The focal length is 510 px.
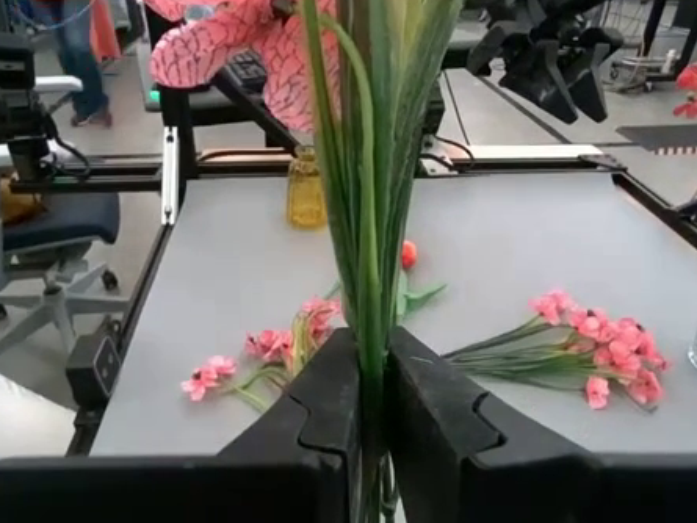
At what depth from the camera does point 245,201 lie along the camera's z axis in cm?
79.9

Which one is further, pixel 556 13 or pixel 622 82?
pixel 622 82

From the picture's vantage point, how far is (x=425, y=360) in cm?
8.6

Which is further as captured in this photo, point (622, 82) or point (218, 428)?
point (622, 82)

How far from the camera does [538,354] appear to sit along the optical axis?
516 mm

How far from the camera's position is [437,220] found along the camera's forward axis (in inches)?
30.26

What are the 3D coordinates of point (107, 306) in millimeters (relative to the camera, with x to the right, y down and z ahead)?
(-820, 151, 1664)

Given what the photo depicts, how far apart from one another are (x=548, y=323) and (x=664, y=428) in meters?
0.140

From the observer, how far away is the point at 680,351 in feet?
1.786

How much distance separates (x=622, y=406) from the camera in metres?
0.477

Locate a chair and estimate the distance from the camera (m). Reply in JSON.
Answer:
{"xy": [49, 215], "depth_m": 1.371}

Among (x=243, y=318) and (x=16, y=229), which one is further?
(x=16, y=229)

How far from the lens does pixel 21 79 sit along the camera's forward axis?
0.527 meters

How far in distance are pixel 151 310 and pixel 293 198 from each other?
25.6 cm

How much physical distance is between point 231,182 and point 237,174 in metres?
0.030

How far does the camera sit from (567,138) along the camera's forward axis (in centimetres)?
352.6

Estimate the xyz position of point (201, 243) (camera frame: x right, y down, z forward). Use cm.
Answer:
(-20.5, -2.5, 69.0)

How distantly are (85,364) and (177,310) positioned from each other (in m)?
0.150

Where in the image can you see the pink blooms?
(234, 36)
